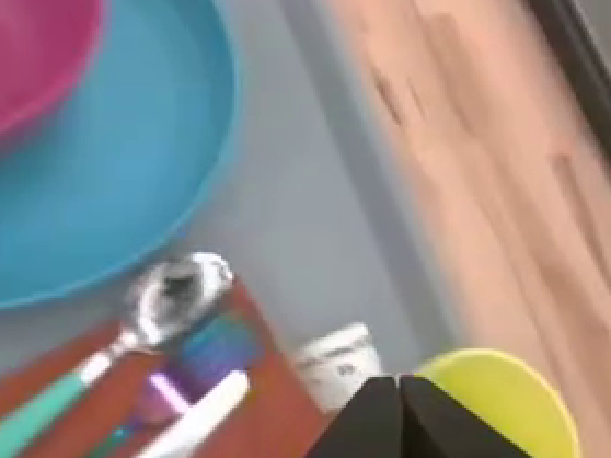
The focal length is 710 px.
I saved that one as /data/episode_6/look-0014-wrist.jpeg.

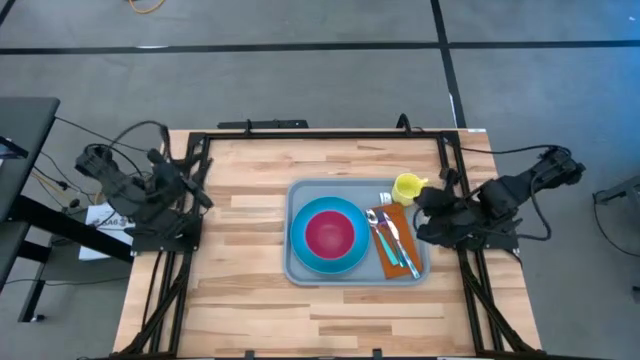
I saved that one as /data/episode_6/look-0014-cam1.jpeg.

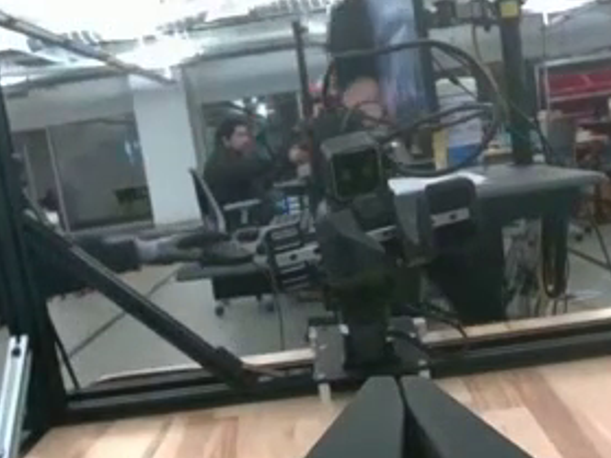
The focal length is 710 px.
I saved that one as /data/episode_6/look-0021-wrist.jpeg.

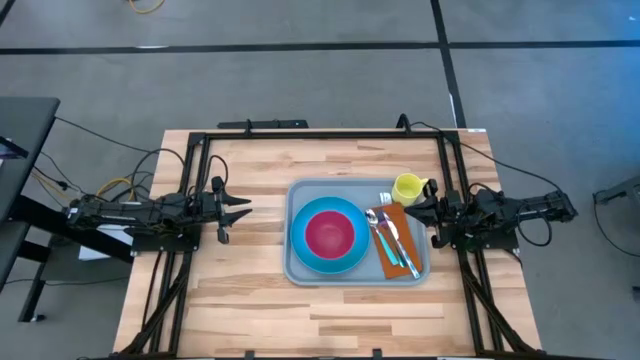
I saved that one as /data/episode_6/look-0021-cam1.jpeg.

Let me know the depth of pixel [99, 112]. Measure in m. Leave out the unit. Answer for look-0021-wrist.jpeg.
5.006
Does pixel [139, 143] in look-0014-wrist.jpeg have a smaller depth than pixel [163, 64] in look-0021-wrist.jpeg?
Yep.
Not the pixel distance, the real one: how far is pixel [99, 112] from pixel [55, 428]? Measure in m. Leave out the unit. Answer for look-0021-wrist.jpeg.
4.502
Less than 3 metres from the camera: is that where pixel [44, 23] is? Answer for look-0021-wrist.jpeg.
Nope.
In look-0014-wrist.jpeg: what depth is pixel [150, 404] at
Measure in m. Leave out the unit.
0.325
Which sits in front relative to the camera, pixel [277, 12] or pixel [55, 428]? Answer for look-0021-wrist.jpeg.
pixel [55, 428]
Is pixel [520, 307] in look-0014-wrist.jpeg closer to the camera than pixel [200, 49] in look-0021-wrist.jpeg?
Yep.
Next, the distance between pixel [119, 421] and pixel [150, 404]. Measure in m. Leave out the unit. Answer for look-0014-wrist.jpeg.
0.015
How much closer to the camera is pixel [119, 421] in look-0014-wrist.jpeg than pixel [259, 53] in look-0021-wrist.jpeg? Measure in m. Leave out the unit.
4.564
